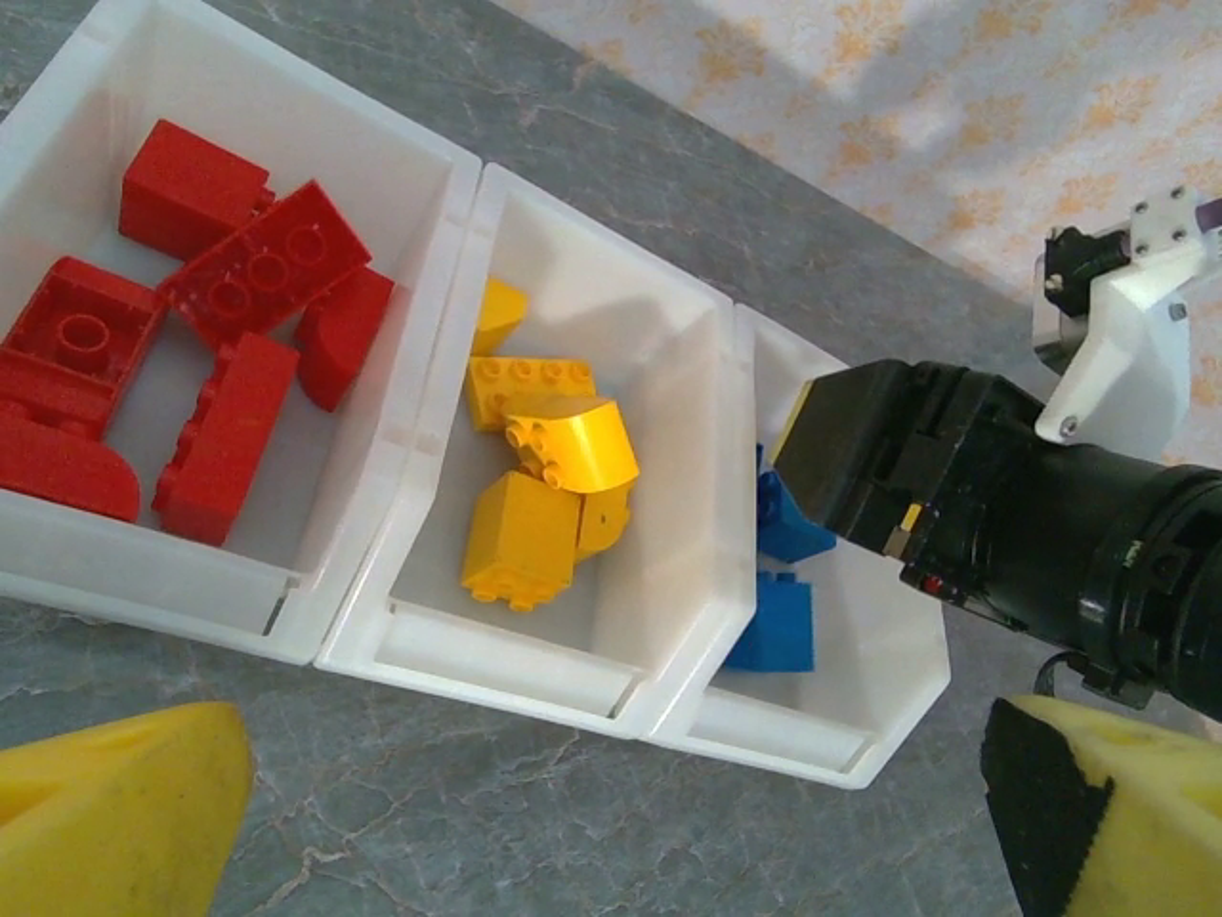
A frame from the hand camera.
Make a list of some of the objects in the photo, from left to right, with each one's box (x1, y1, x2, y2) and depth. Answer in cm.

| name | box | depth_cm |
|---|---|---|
| white plastic bin | [0, 0, 479, 663] | 25.8 |
| red toy brick | [0, 409, 139, 522] | 20.3 |
| red toy brick | [0, 258, 166, 437] | 23.2 |
| red toy brick | [118, 120, 275, 260] | 25.6 |
| red toy brick | [153, 334, 298, 546] | 22.2 |
| red toy brick | [158, 181, 370, 350] | 25.7 |
| red toy brick | [294, 267, 395, 411] | 26.6 |
| white plastic bin | [317, 166, 754, 736] | 28.2 |
| yellow toy brick | [462, 472, 580, 613] | 27.7 |
| yellow toy brick | [466, 357, 596, 432] | 32.1 |
| yellow toy brick | [472, 277, 527, 355] | 31.4 |
| yellow toy brick | [504, 395, 640, 495] | 27.6 |
| yellow toy brick | [577, 483, 632, 562] | 30.0 |
| white plastic bin | [651, 306, 949, 789] | 33.1 |
| blue toy brick | [724, 571, 815, 672] | 32.7 |

